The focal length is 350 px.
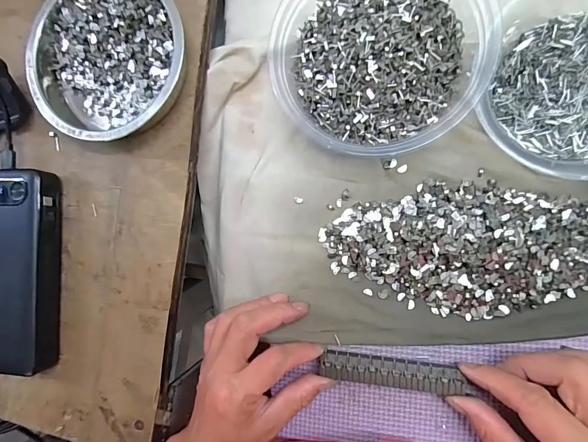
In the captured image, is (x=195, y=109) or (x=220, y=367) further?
(x=195, y=109)

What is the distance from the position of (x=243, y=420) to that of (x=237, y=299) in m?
0.090

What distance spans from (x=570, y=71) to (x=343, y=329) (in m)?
0.224

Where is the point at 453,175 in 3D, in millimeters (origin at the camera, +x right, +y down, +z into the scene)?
(111, -31, 253)

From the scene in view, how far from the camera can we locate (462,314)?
24.5cm

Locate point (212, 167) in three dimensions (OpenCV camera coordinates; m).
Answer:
(-0.074, -0.048, 0.311)

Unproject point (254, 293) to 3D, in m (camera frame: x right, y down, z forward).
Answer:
(-0.032, 0.058, 0.276)

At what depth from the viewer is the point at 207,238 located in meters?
0.325

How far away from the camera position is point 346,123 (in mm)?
234

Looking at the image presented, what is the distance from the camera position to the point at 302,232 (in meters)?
0.269

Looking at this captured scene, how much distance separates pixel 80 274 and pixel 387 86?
26.4 cm

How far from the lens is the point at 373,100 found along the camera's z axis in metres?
0.227

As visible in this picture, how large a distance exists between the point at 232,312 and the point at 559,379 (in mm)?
197

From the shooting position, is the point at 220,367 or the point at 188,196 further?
the point at 188,196

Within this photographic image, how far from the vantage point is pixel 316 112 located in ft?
0.781

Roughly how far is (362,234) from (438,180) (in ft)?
0.215

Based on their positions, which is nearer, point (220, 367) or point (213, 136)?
point (220, 367)

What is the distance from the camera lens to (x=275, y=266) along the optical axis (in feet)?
0.888

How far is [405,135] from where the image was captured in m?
0.238

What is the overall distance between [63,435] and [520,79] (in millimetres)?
426

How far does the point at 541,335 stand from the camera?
0.240 metres
